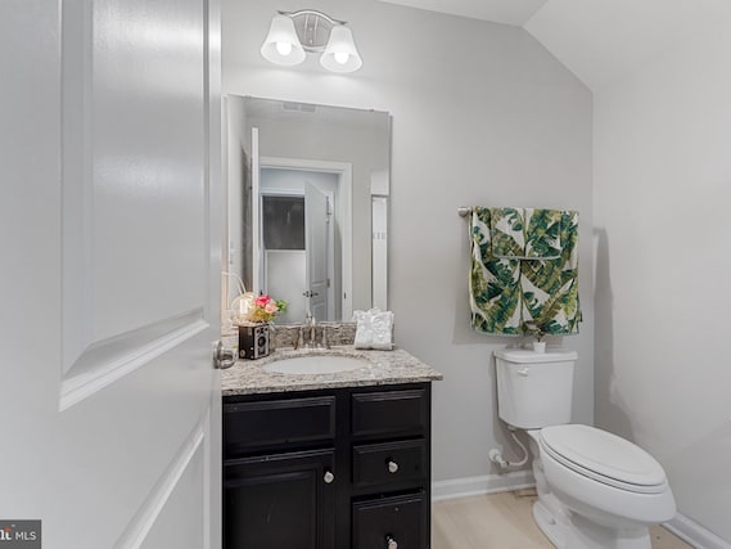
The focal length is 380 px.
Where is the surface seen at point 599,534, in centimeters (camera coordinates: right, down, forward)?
(89, 99, 144)

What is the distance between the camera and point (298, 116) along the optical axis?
177 cm

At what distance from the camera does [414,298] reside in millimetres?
1935

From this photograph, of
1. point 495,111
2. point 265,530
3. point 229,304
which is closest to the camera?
point 265,530

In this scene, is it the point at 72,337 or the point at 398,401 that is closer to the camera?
the point at 72,337

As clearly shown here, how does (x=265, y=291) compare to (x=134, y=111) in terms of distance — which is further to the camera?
(x=265, y=291)

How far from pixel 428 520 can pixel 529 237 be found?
1381 mm

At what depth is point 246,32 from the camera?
5.59 feet

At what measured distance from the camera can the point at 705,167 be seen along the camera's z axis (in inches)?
63.5

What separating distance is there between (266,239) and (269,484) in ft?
3.30

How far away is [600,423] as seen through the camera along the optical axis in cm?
214

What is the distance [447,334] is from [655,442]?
1.10 meters

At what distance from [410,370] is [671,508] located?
0.99 metres

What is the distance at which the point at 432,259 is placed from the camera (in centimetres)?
196

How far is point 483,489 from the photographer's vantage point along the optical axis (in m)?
2.02

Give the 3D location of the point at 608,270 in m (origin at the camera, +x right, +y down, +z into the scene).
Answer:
(1.35, -0.02, 2.10)

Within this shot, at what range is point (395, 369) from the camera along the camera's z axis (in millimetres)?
1406

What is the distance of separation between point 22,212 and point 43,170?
0.13 feet

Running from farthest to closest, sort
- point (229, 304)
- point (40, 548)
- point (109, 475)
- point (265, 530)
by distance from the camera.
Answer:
point (229, 304), point (265, 530), point (109, 475), point (40, 548)

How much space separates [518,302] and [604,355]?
65cm

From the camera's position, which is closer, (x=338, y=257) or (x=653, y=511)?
(x=653, y=511)

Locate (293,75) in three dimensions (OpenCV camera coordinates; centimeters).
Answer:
(-34, -94, 178)

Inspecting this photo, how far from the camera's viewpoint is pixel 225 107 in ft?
5.54
